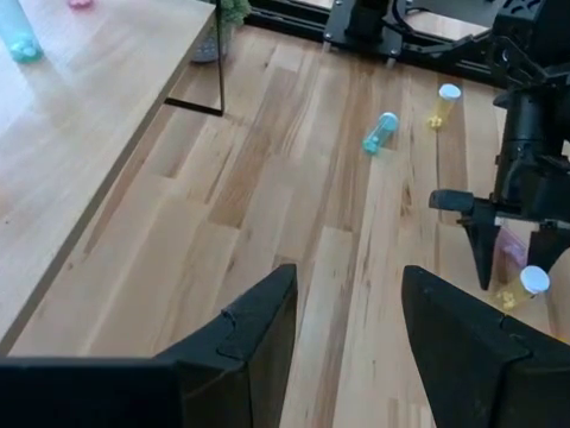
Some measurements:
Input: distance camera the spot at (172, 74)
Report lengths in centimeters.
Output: 34.1 cm
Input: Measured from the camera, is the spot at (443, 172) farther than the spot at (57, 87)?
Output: Yep
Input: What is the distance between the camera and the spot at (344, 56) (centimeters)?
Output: 61.5 cm
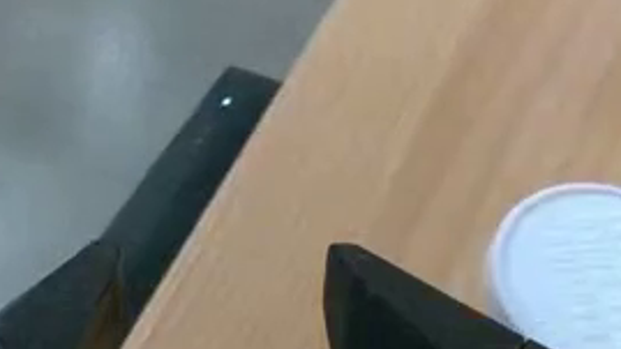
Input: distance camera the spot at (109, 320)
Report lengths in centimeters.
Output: 8.8 cm
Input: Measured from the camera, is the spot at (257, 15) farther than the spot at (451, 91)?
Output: Yep
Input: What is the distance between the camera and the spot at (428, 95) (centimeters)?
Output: 18.5 cm
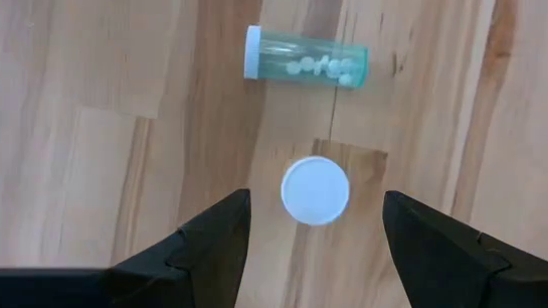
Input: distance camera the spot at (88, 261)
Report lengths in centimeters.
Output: 20.4 cm
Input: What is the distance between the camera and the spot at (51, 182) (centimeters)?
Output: 20.0 cm
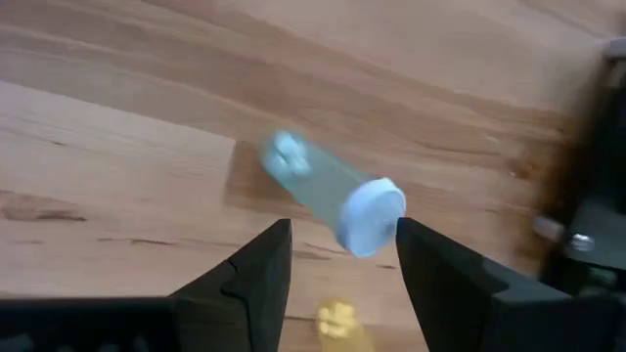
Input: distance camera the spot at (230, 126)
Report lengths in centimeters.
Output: 14.4 cm
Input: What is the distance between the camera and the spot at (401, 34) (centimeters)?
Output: 15.1 cm
